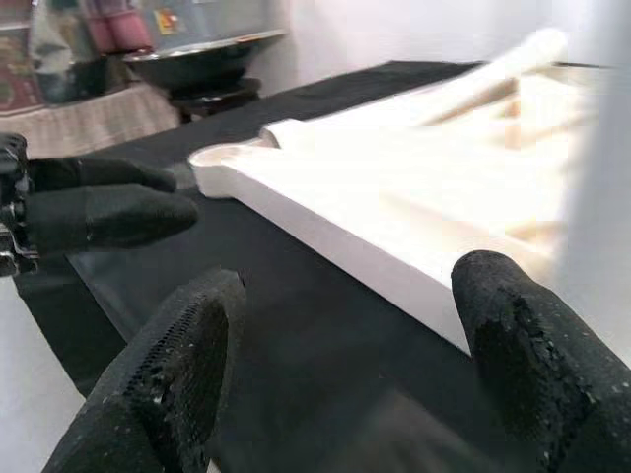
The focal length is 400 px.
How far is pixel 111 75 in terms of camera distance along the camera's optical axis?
1006mm

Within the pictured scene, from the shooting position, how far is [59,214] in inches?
6.58

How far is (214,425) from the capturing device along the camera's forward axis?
0.08 m

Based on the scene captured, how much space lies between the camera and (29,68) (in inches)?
35.09

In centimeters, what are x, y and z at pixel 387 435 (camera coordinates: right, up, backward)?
(2.8, -7.9, -15.5)

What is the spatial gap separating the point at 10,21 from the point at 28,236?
39.40 inches

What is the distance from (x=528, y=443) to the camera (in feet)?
0.22

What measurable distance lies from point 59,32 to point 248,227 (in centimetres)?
93.2

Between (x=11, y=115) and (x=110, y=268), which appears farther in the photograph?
(x=11, y=115)

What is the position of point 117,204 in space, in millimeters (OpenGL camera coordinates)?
(-90, 13, -179)

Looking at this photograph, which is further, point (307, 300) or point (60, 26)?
point (60, 26)

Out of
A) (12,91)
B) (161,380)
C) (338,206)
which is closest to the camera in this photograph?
(161,380)

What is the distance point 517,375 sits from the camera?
0.231 feet

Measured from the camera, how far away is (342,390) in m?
0.17

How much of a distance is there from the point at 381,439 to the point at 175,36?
1.03 meters

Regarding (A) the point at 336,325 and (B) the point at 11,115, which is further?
(B) the point at 11,115

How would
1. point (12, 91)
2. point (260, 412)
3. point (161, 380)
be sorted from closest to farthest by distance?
point (161, 380) < point (260, 412) < point (12, 91)

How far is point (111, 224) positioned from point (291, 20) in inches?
41.52

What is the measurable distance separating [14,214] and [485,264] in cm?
18.0

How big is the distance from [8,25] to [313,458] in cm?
111.4

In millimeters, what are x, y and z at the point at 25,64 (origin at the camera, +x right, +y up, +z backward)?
(-654, 376, -887)

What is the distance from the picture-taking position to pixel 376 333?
201 millimetres

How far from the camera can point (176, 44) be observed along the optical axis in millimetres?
955
